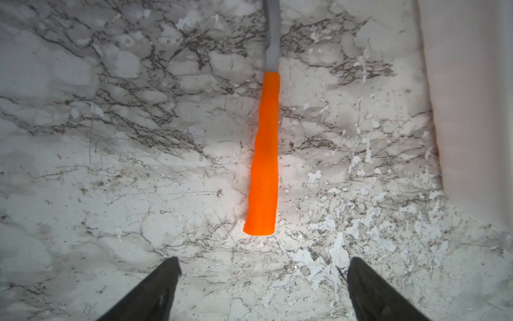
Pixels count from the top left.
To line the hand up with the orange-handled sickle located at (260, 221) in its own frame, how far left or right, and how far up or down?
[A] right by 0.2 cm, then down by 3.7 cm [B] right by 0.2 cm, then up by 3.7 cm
[A]
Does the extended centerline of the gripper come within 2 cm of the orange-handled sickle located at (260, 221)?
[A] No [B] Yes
[A]
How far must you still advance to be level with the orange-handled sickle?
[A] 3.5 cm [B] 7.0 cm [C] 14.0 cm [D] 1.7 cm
[B]
